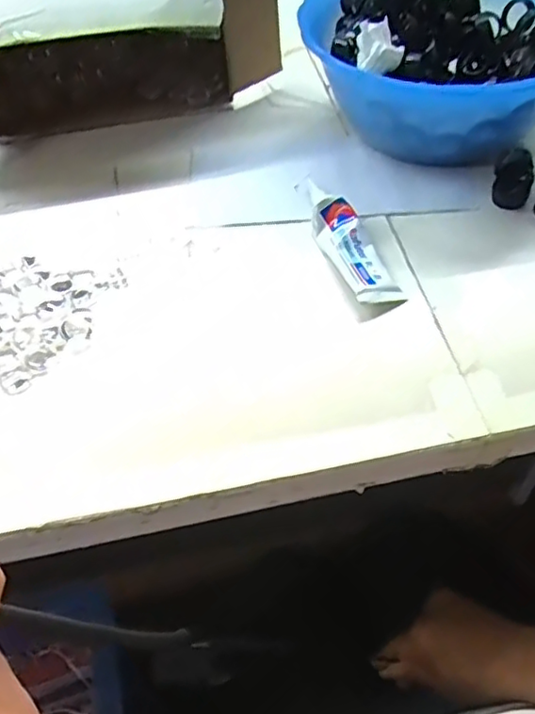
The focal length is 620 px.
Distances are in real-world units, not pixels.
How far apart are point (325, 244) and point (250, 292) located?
0.068 meters

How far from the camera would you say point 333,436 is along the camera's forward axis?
0.393 metres

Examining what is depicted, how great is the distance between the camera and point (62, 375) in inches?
16.65

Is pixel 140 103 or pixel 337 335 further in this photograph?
pixel 140 103

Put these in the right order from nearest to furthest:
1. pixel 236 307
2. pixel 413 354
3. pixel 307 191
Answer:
1. pixel 413 354
2. pixel 236 307
3. pixel 307 191

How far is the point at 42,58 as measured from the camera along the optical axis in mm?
677

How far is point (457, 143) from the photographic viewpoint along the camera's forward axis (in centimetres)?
48.0

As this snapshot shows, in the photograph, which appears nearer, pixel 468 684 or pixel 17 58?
pixel 468 684

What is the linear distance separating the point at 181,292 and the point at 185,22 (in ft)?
0.756

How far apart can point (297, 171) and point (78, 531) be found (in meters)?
0.346

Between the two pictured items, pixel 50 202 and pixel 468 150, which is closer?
pixel 468 150

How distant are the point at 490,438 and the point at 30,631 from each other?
0.478 meters

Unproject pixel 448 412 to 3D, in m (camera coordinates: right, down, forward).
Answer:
(0.111, 0.034, 0.375)

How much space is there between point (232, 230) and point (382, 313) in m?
0.146

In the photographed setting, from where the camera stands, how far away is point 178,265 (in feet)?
1.589

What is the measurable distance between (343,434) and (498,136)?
11.00 inches

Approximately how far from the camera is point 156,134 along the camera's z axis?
60.4 cm

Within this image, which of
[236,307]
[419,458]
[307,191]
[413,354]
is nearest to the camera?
[419,458]

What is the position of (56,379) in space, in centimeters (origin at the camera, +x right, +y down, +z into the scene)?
(-14.1, 1.5, 42.1)

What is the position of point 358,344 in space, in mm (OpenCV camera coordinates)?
(63, -8, 424)

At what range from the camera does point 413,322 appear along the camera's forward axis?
0.419 metres

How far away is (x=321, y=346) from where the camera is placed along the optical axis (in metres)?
0.432

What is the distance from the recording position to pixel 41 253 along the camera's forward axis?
496 millimetres
